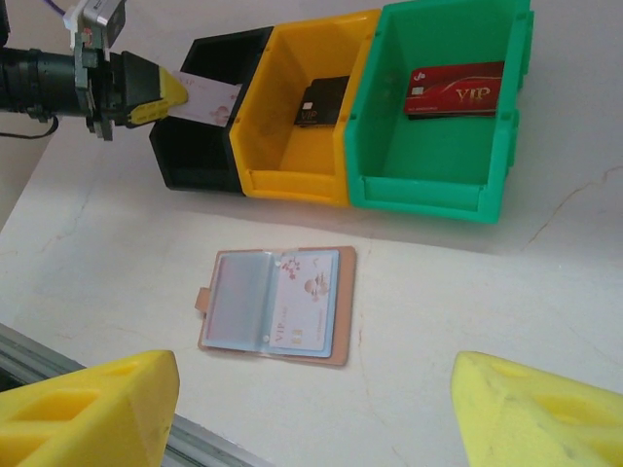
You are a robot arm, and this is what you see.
Q1. Someone behind the camera has a finger on the white credit card near column 212, row 97. Should I tell them to slide it left or right to reach the faint hairline crack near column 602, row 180? Answer in JSON.
A1. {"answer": "right"}

Q2. Suppose the faint hairline crack is pushed on its right side, camera view. Does it slide toward the white credit card near column 212, row 97? Answer in JSON.
A2. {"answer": "yes"}

Q3. If the picture were mirrored top-to-bottom, would the faint hairline crack then sit nearer the bottom edge than the white credit card near column 212, row 97? Answer in JSON.
A3. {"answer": "no"}

Q4. Applying a synthetic depth-of-field filter focused right near the lens, which would lose more detail, the white credit card near column 212, row 97 or the faint hairline crack? Answer in JSON.
A4. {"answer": "the white credit card"}

